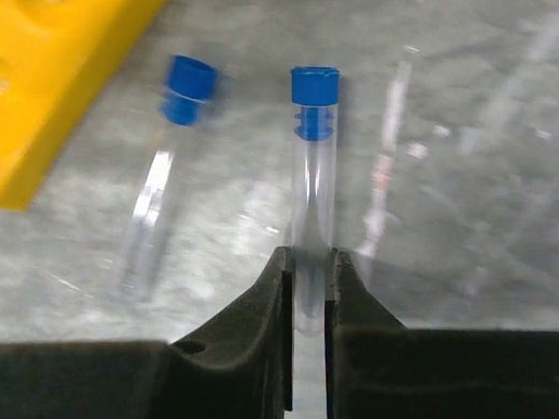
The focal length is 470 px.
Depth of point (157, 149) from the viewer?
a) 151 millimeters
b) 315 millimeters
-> a)
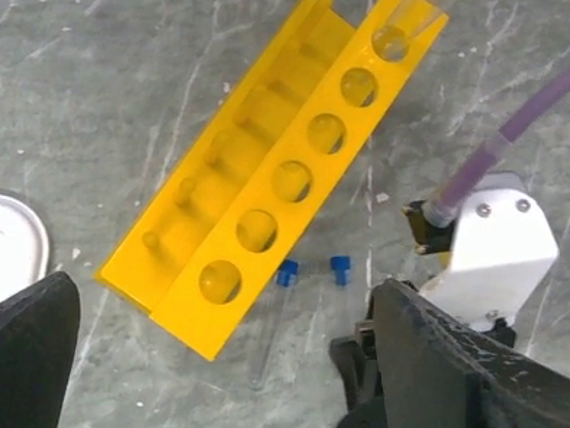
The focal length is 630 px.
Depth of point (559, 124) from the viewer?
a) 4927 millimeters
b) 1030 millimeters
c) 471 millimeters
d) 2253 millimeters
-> c)
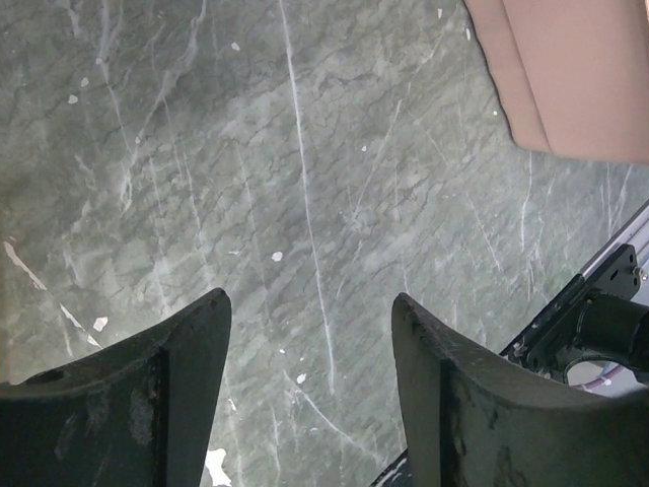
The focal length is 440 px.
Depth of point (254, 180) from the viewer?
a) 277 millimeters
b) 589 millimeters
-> a)
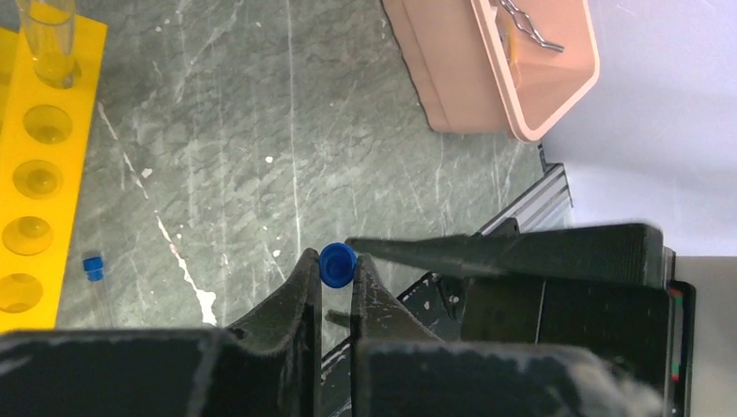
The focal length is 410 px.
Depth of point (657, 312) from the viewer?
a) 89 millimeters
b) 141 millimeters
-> b)
